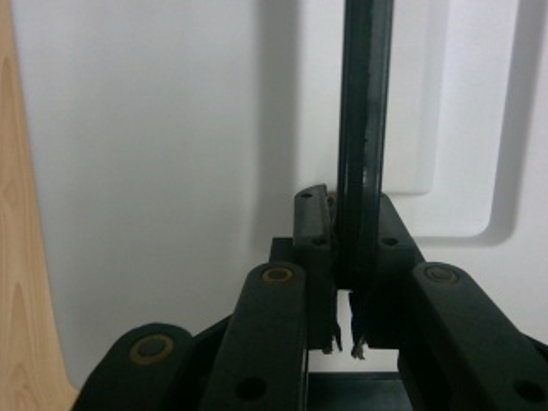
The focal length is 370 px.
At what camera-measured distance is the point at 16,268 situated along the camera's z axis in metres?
0.323

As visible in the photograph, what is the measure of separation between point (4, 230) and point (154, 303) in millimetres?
216

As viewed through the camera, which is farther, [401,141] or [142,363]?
[401,141]

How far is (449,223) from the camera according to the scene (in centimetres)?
16.1

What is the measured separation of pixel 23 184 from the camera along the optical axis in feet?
1.009

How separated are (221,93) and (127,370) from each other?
11.2 cm

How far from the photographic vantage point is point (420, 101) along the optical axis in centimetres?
14.4

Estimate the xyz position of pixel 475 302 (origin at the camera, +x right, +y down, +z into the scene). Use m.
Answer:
(0.037, 0.018, 0.065)

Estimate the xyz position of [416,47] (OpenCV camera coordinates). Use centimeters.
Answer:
(5.4, -6.0, 13.6)

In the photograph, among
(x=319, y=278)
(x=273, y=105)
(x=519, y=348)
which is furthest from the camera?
(x=273, y=105)

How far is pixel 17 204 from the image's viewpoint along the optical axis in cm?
31.1

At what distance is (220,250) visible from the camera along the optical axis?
167 mm

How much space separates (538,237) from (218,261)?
143 mm

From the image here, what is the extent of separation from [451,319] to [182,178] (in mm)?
125

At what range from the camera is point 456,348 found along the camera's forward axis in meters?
0.055

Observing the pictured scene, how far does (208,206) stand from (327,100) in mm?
67

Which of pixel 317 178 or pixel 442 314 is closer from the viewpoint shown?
pixel 442 314

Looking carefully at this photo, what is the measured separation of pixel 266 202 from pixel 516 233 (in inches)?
4.40

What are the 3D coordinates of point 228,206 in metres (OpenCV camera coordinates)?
(-0.019, 0.000, 0.163)

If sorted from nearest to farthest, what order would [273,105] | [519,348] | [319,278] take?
[519,348] → [319,278] → [273,105]

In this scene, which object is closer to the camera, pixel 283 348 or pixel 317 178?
pixel 283 348

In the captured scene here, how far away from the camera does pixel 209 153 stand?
155 mm

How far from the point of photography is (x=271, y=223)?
0.162m
